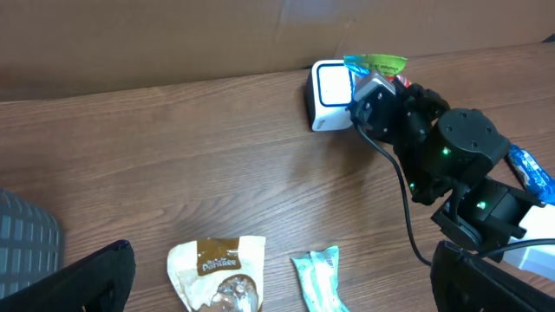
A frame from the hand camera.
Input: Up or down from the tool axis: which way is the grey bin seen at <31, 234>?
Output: down
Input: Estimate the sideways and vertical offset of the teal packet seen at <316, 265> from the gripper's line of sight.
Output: right: 64 millimeters, down: 311 millimeters
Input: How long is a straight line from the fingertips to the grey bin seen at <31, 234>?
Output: 420 millimeters
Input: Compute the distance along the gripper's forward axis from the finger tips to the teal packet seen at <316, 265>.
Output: 283 millimeters
